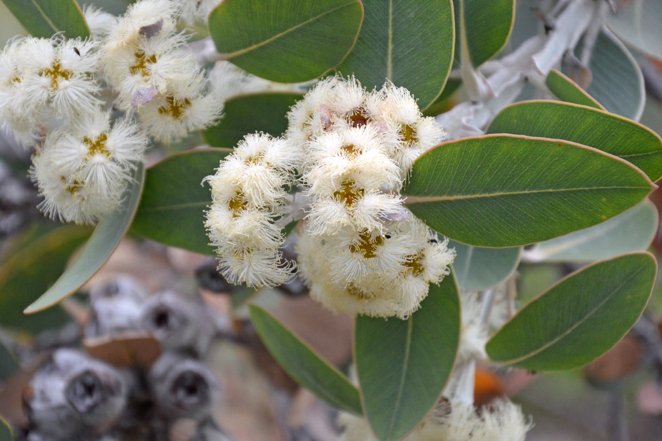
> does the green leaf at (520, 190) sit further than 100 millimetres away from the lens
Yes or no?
yes
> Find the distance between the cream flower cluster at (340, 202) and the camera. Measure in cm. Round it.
Approximately 27 centimetres.
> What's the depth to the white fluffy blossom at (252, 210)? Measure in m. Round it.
Approximately 0.27 metres.
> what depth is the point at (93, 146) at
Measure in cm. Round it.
31 centimetres, roughly.
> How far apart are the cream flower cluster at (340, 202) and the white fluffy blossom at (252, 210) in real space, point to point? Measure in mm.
Roughly 33 millimetres.
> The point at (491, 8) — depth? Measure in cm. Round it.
Roughly 34 centimetres from the viewpoint.
